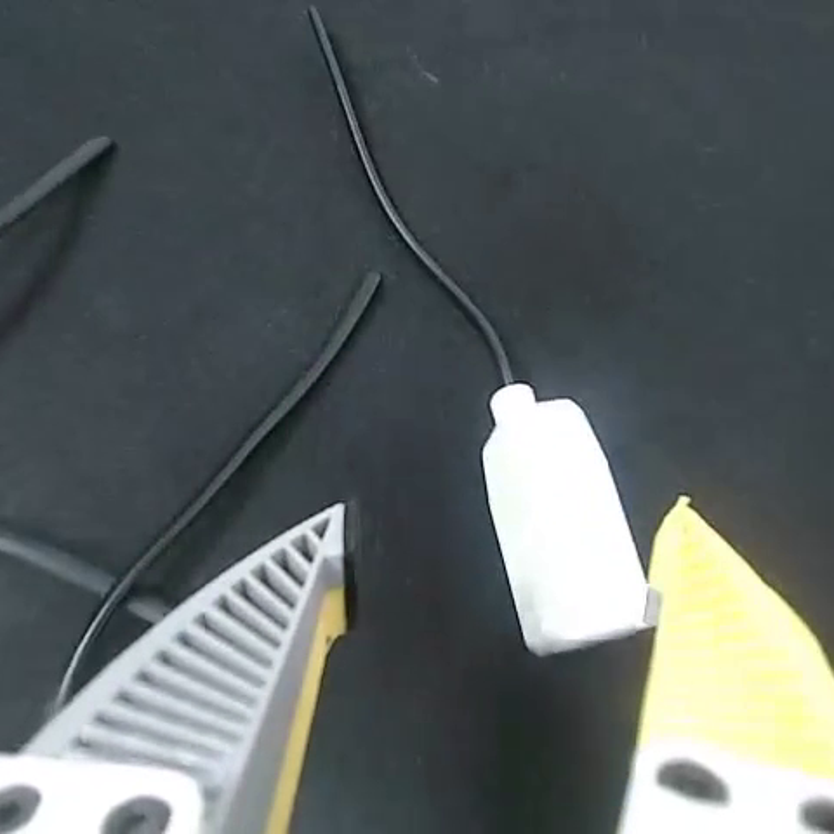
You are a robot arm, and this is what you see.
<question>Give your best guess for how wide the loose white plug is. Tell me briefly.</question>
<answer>About 3cm across.</answer>
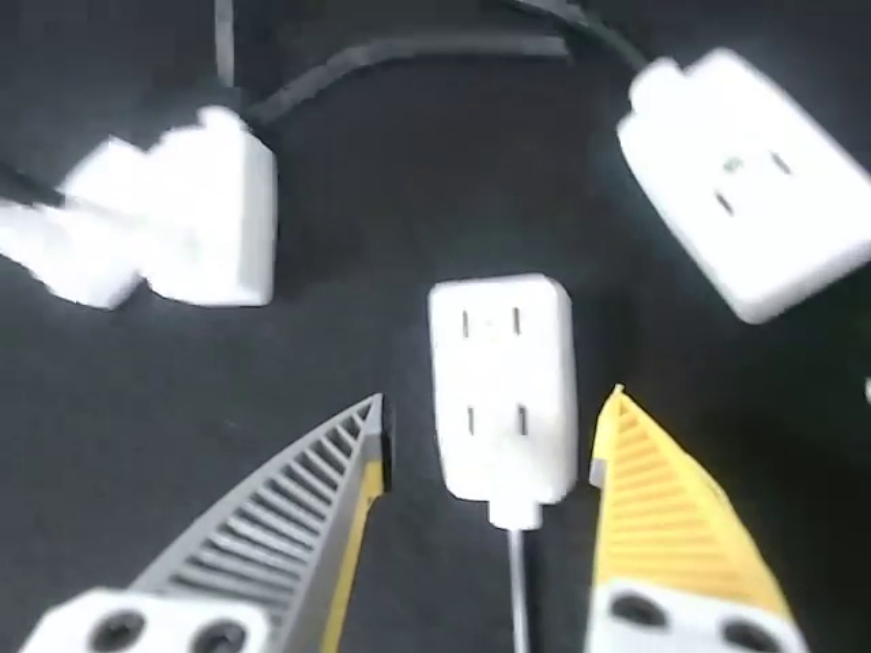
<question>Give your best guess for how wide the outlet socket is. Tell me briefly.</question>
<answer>About 3cm across.</answer>
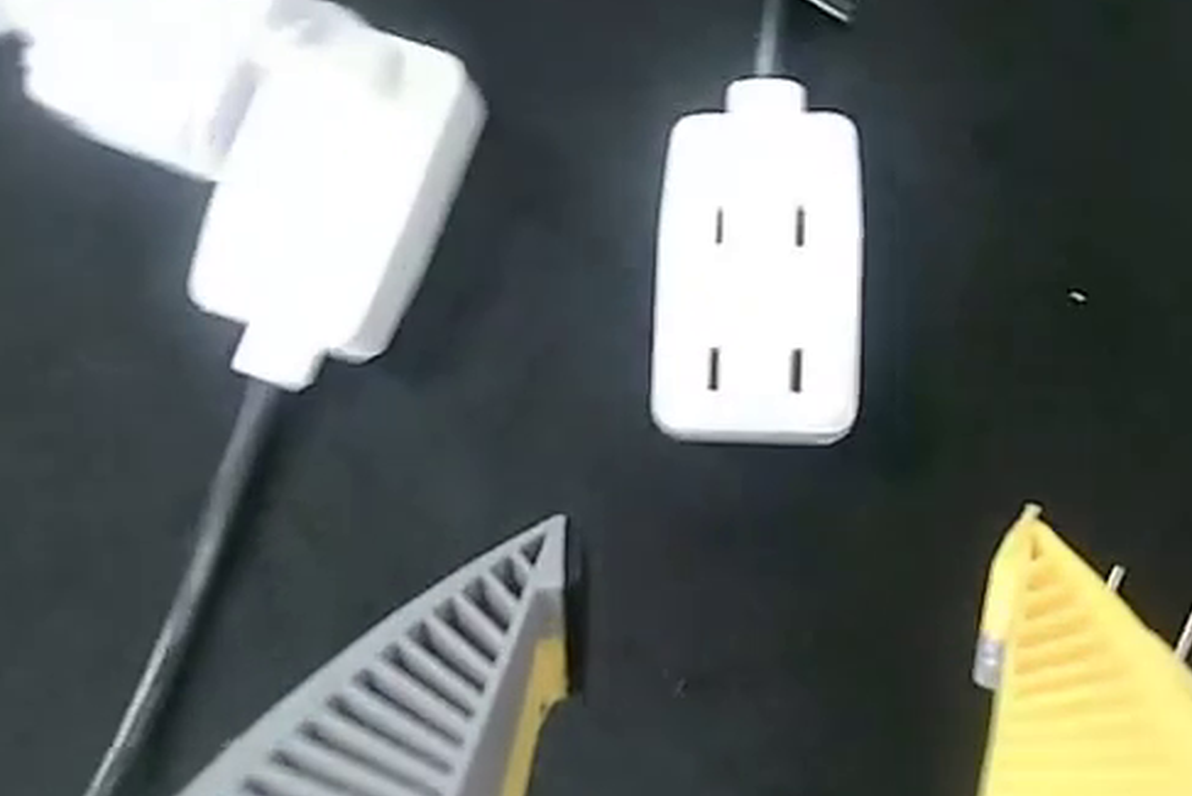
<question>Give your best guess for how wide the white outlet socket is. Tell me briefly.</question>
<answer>About 3cm across.</answer>
